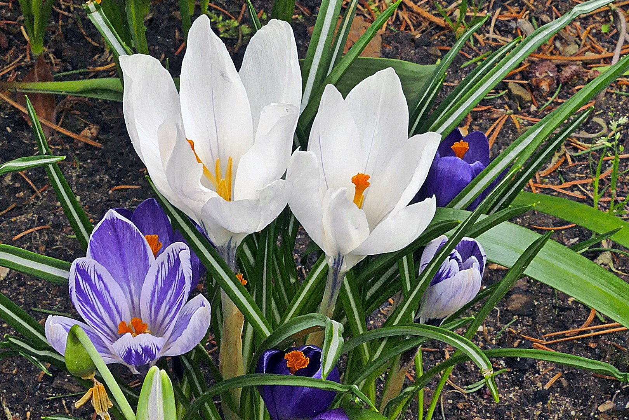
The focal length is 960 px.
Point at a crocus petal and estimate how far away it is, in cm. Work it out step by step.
Pixel: (213, 99)
Edge pixels: (198, 17), (225, 167)
Span in the image = √((225 - 198)² + (167 - 17)²) = 152 px
Real span ≈ 4.3 cm
Distance from the camera = focal length · real span / span in the image = 960 · 4.3 / 152 = 27.2 cm
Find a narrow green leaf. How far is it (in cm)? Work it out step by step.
Pixel: (62, 186)
Edge pixels: (26, 97), (86, 249)
Span in the image = √((86 - 26)² + (249 - 97)²) = 163 px
Real span ≈ 5.1 cm
Distance from the camera = focal length · real span / span in the image = 960 · 5.1 / 163 = 30.0 cm
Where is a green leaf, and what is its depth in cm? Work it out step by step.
Pixel: (216, 266)
Edge pixels: (146, 177), (268, 333)
Span in the image = √((268 - 146)² + (333 - 177)²) = 198 px
Real span ≈ 5.8 cm
Distance from the camera = focal length · real span / span in the image = 960 · 5.8 / 198 = 28.1 cm
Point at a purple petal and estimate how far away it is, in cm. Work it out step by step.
Pixel: (122, 255)
Edge pixels: (105, 213), (138, 314)
Span in the image = √((138 - 105)² + (314 - 213)²) = 106 px
Real span ≈ 3.1 cm
Distance from the camera = focal length · real span / span in the image = 960 · 3.1 / 106 = 28.1 cm
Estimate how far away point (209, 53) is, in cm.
26.8
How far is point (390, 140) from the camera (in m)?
0.272
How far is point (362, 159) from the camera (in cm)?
27.5
